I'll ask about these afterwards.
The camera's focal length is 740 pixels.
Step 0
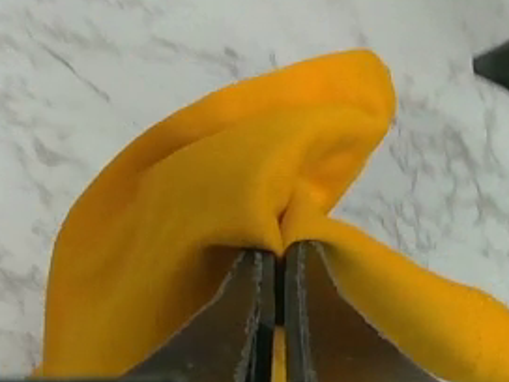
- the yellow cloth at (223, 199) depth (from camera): 0.151 meters.
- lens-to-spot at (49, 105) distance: 0.638 meters.
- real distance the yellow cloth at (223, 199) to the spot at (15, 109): 0.526 meters.
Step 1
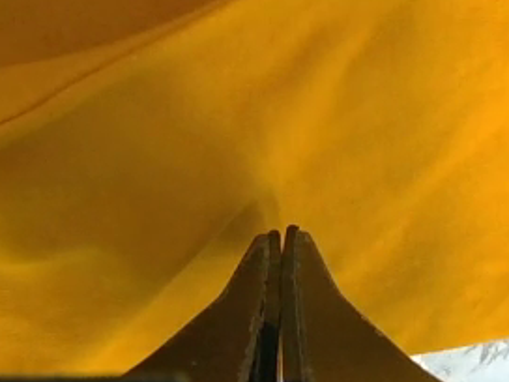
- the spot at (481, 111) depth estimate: 0.155 meters.
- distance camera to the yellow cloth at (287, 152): 0.148 meters.
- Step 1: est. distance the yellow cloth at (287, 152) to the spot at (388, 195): 0.027 meters.
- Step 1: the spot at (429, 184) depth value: 0.161 meters.
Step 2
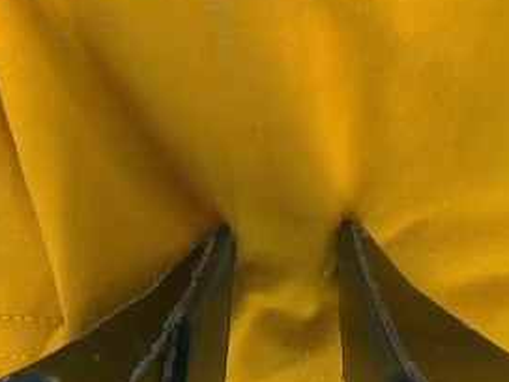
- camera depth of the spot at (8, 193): 0.122 meters.
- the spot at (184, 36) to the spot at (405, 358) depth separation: 0.037 meters.
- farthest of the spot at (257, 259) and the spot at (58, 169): The spot at (257, 259).
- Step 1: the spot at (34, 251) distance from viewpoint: 0.142 meters.
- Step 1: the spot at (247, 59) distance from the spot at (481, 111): 0.054 meters.
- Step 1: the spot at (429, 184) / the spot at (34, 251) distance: 0.084 meters.
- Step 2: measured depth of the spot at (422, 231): 0.142 meters.
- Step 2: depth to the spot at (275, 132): 0.129 meters.
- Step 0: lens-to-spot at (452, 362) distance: 0.169 meters.
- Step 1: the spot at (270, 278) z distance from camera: 0.115 meters.
